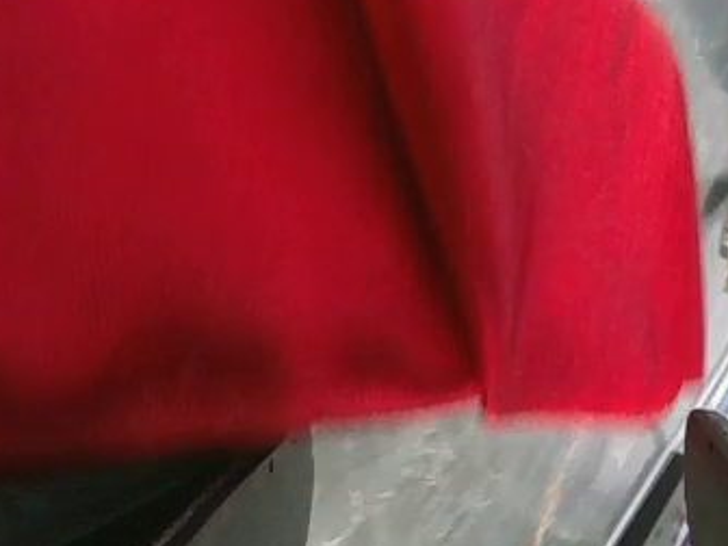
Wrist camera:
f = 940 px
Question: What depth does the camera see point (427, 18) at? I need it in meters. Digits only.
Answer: 0.121

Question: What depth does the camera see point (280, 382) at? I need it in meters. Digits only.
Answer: 0.127

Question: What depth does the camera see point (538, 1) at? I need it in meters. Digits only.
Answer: 0.144

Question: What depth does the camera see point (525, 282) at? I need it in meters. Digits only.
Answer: 0.156

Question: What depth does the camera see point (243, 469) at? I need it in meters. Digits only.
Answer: 0.121

